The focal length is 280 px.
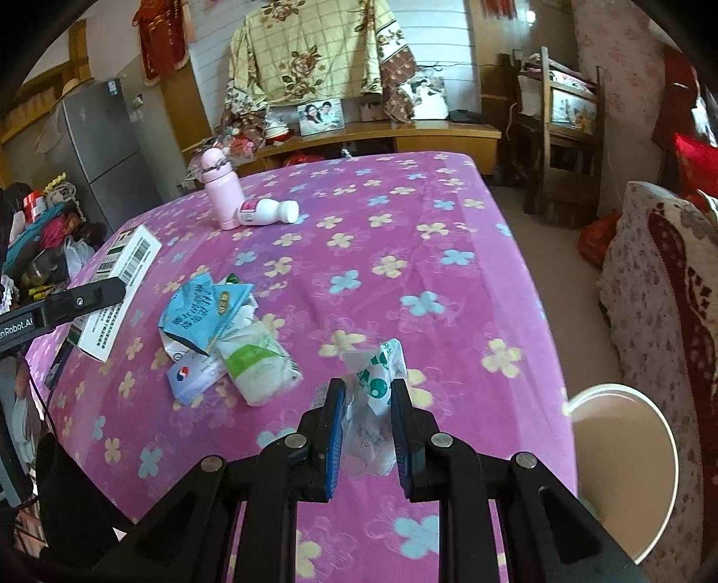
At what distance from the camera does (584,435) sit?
0.32 meters

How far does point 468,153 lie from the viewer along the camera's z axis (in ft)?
3.79

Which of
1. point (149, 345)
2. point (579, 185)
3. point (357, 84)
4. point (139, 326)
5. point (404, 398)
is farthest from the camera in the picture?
point (357, 84)

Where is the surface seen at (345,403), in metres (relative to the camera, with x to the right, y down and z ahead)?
(-0.007, 0.034, 0.108)

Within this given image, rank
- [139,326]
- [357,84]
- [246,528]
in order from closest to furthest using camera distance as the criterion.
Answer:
1. [246,528]
2. [139,326]
3. [357,84]

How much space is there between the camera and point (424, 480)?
6.7cm

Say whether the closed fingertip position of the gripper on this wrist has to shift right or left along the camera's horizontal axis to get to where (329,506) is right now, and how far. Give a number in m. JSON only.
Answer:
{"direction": "left", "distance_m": 0.024}

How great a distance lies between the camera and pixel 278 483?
6.0 cm

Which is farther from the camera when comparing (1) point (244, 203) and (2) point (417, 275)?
(1) point (244, 203)

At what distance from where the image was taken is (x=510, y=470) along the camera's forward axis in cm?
6.3

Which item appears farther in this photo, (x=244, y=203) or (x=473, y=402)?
(x=244, y=203)

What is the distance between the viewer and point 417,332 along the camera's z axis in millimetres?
257

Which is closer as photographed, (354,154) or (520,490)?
(520,490)

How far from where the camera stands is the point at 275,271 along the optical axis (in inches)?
14.10

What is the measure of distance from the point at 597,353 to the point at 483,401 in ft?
2.59

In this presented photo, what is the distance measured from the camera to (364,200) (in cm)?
46.8

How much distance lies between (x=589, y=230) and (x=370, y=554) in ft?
4.46

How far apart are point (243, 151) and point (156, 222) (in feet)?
2.63

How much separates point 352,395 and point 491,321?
19.5cm

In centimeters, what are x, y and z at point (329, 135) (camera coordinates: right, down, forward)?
(-17.0, -97.5, 123.5)

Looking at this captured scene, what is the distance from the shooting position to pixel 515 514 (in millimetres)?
50

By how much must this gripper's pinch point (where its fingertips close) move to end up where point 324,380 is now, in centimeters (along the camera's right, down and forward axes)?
(-3.4, 1.8, 10.8)

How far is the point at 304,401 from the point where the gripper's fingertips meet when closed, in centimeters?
11.4

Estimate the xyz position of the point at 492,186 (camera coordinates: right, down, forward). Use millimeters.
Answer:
(805, -815, 1433)

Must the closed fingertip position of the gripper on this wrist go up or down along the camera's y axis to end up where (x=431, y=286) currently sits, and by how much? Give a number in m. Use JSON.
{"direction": "up", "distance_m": 0.071}

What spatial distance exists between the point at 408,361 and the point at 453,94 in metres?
1.69

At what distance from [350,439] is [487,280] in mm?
248
